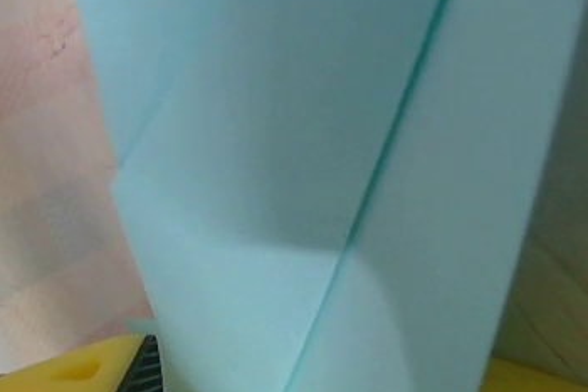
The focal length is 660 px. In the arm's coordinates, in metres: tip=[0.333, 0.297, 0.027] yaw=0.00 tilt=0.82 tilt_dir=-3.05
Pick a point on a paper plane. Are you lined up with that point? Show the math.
Paper plane: pixel (400, 135)
Going straight down, the gripper lands at: (327, 321)
Offset right in the picture: about 0.009 m
Offset up in the picture: about 0.037 m
Picture right, in the arm's axes = (cos(yaw), sin(yaw)) = (cos(0.00), sin(0.00)) = (1.000, 0.000)
Picture up, in the arm's axes = (-sin(yaw), cos(yaw)) = (0.000, 1.000)
Move = offset right * picture right + offset up * picture up = 0.009 * (1.000, 0.000) + 0.037 * (0.000, 1.000) = (0.009, 0.037) m
Goal = tip + move = (0.333, 0.297) + (0.009, 0.037) = (0.342, 0.334) m
Distance to move = sqrt(0.009^2 + 0.037^2) = 0.038 m
Lined up (within 0.02 m)? 0.038 >= 0.02, so no
